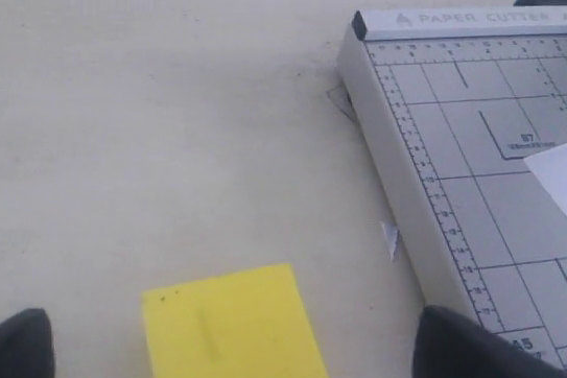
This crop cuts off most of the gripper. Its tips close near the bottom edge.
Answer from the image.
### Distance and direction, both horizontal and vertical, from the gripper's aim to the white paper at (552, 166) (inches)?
right by 6.6, up by 0.2

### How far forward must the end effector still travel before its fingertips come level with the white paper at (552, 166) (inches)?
6.8

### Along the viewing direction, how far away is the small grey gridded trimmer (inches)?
11.8

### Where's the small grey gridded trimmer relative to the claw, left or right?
right

